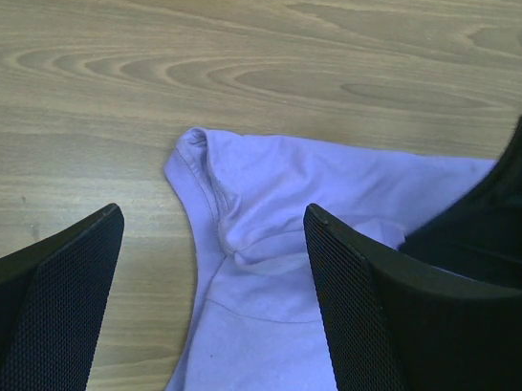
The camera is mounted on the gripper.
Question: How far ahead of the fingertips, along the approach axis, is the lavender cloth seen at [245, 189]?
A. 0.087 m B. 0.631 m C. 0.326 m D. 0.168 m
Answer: A.

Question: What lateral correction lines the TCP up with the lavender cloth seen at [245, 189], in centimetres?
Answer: Right: 2.0 cm

